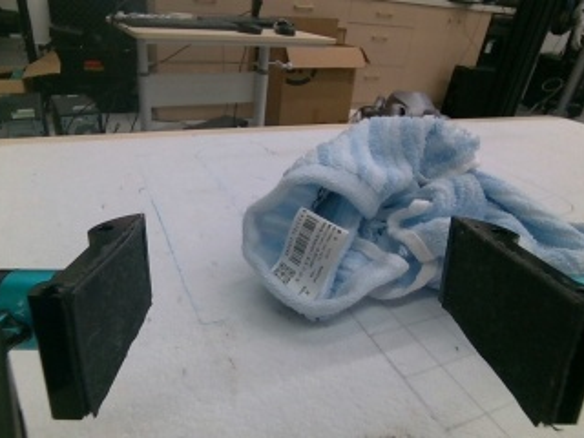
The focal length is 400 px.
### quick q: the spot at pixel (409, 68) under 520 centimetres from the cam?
yes

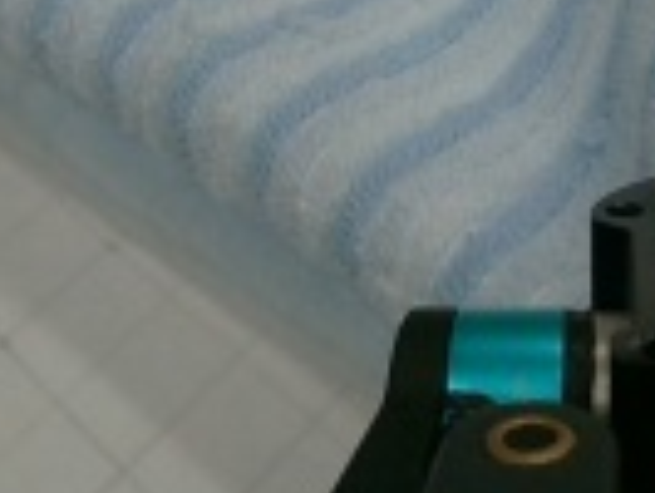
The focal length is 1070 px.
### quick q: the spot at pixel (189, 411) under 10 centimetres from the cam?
no

